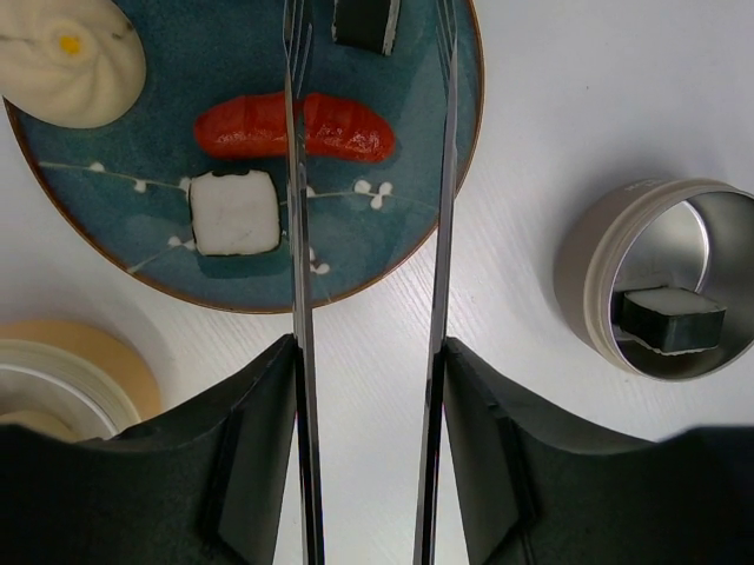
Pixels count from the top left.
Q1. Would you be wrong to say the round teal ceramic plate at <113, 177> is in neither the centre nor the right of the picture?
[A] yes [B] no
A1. [B] no

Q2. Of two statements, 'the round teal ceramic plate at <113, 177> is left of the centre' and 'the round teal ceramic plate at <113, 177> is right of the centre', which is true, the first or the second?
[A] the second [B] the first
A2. [B] the first

